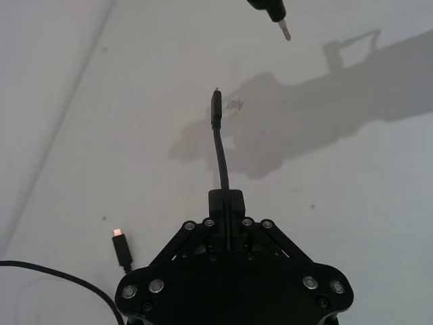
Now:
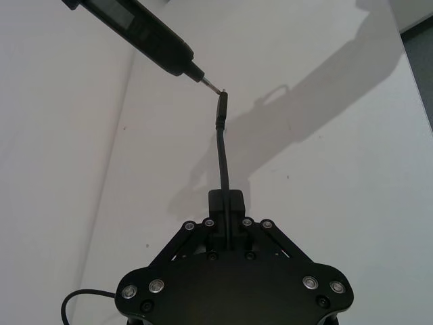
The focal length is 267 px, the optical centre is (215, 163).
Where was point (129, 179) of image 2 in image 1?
[99, 110]
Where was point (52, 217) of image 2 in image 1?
out of view
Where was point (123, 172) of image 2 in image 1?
[93, 98]
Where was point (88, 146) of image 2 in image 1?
[54, 47]
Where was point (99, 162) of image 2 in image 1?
[65, 72]
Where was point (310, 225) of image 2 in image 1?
hidden
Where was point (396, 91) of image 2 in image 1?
out of view
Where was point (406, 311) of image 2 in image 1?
out of view
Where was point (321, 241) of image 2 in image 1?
hidden
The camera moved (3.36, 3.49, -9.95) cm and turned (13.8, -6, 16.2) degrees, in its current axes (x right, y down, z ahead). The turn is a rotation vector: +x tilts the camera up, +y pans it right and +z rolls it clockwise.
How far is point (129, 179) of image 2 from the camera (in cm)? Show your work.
Match in image 1: (99, 110)
Lens distortion: small
Corrected for the turn = (99, 110) rotated by (-13.8, 6, -16.2) degrees = (130, 204)
Parallax in y = 204 - 179 = 25 px
Pixels from centre = 204 - 163 = 41 px
Depth = (focal length × move down - pixels from centre × move ahead) / parallax = (267 × 3.49 - 41 × (-9.95)) / 25 = (931.83 - (-407.95)) / 25 = 1339.78 / 25 = 53.6 cm
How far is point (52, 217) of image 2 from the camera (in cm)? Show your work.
Match in image 1: out of view, so can't triangulate
Depth by eye ≈ 50.9 cm
